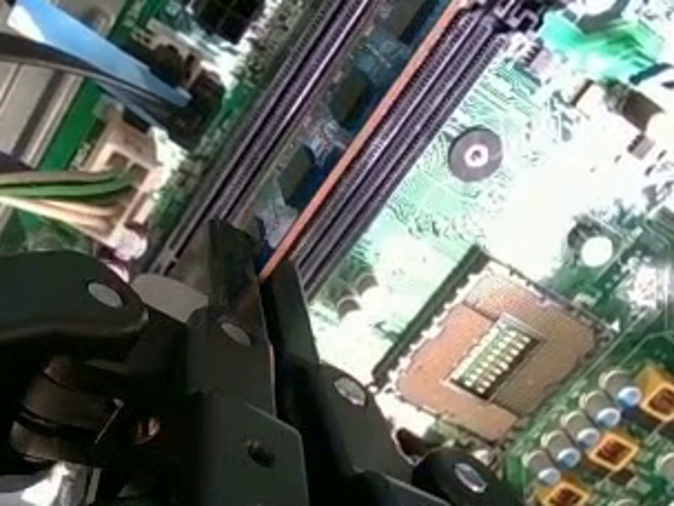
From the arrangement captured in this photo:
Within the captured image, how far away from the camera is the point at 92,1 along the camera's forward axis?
17.7 cm

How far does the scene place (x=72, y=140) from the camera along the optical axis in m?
0.181

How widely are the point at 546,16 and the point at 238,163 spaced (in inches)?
2.70

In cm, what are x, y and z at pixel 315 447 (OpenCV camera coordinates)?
(-0.3, 2.5, 11.3)

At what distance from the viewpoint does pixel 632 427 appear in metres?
0.244

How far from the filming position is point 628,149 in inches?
8.08

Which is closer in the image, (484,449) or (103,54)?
(103,54)

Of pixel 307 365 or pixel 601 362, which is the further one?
pixel 601 362

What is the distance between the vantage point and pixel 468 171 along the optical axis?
200 mm

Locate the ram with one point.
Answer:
(371,132)

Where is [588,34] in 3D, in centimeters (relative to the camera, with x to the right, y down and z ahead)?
(5.1, -4.4, 19.2)

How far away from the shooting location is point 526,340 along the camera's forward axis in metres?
0.223

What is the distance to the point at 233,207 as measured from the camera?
0.186 m

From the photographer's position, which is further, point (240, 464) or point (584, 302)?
point (584, 302)

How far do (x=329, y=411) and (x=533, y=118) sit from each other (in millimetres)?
102

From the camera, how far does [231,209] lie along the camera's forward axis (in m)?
0.187

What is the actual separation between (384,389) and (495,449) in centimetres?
3.8

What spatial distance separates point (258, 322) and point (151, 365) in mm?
25
